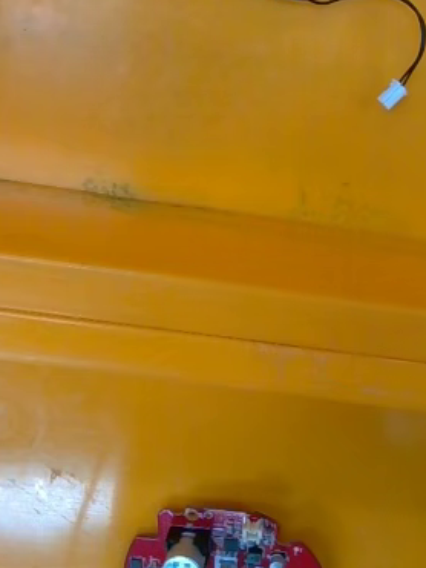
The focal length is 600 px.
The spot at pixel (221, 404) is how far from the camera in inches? 9.4 inches
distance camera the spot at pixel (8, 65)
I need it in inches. 7.9 inches
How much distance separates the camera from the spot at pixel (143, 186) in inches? 8.4 inches
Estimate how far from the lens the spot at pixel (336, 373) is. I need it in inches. 6.4 inches
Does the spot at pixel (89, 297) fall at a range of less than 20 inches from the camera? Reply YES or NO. YES
